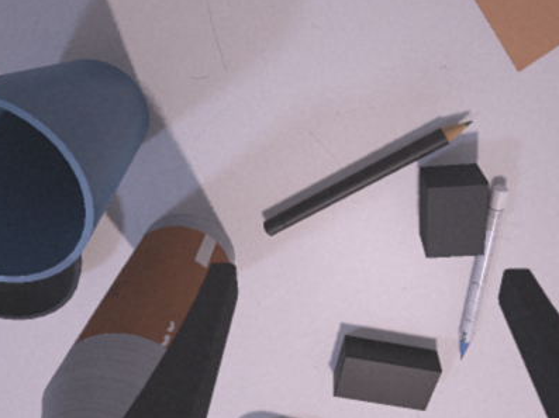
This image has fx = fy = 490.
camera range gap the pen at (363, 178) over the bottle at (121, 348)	6.0 cm
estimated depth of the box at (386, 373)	33.7 cm
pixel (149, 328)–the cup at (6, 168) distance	11.0 cm
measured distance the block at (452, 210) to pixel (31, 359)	32.5 cm
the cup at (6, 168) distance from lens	25.5 cm
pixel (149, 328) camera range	22.9 cm
